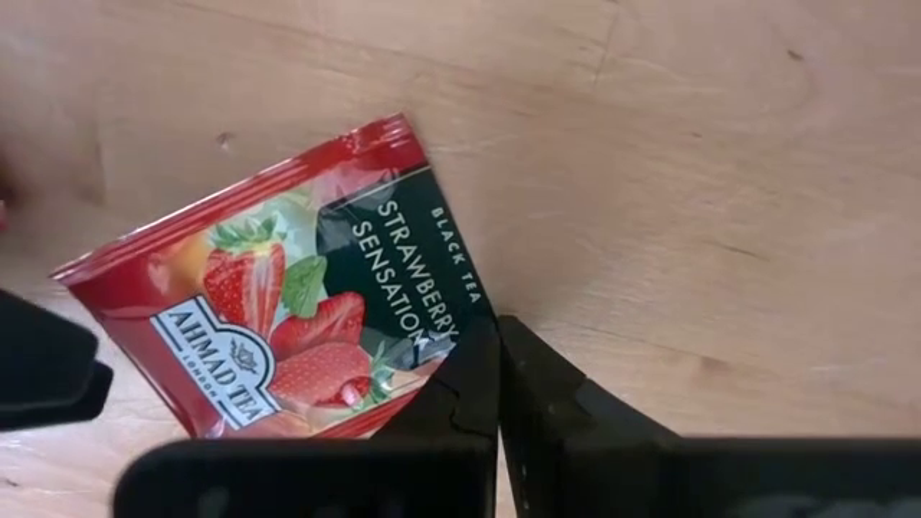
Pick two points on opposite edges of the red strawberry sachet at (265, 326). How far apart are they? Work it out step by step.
True size ≈ 7.6 cm
Opposite edges: (148, 381), (459, 236)
Size in the image = √((459 − 148)² + (381 − 236)²) = 343 px
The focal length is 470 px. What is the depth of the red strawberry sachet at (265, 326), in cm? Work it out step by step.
Depth = focal length × true size ÷ size in the image = 470 × 7.6 ÷ 343 = 10.4 cm
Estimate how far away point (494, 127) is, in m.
0.088
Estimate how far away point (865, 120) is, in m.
0.079
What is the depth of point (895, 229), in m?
0.086
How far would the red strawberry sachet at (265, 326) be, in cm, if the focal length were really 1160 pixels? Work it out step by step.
Depth = focal length × true size ÷ size in the image = 1160 × 7.6 ÷ 343 = 25.7 cm
